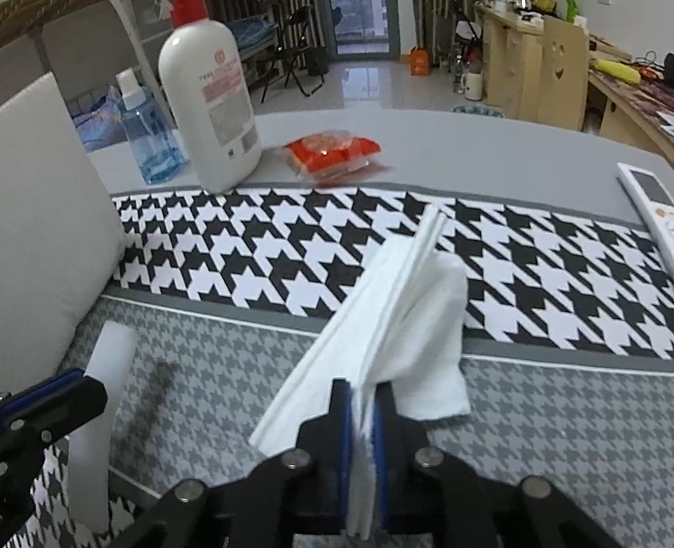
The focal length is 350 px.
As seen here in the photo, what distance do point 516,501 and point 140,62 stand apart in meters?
2.031

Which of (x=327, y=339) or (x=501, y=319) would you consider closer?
(x=327, y=339)

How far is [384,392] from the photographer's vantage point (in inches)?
4.08

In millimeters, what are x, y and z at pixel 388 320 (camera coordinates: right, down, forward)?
(16, 14, 108)

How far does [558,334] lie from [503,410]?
0.054 meters

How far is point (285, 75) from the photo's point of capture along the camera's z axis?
9.890 feet

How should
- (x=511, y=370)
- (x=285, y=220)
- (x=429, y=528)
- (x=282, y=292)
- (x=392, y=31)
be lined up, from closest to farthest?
(x=429, y=528), (x=511, y=370), (x=282, y=292), (x=285, y=220), (x=392, y=31)

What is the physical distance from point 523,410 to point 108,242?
287mm

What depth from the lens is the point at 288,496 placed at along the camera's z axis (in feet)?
0.212

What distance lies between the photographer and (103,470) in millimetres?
123

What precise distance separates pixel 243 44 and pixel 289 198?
3.144 metres

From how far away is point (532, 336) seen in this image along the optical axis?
0.514ft

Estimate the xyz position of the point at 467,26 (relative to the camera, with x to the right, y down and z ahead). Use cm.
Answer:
(98.5, -201.2, 215.1)

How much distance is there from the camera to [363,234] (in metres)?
0.224

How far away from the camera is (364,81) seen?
2752 mm

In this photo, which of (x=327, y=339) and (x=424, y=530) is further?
(x=327, y=339)

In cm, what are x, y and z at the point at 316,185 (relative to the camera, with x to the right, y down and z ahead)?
(-1.7, -7.0, 27.1)

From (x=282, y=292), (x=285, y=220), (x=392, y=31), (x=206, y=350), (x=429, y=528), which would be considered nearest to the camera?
(x=429, y=528)

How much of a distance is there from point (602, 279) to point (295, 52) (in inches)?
122.84

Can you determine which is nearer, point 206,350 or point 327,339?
point 327,339

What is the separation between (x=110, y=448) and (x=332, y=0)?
405.5 centimetres

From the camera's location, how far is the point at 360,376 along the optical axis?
10.6cm

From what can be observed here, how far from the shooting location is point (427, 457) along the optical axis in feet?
0.241
